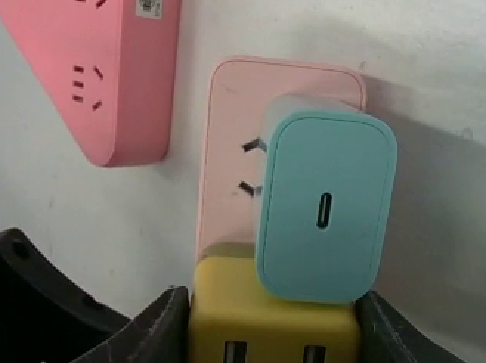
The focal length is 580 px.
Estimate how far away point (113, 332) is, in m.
0.215
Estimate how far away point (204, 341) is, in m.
0.130
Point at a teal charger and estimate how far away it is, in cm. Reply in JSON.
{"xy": [324, 202], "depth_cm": 12.7}
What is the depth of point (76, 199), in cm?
35.9
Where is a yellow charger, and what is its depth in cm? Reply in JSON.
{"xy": [265, 351], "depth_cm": 13.1}
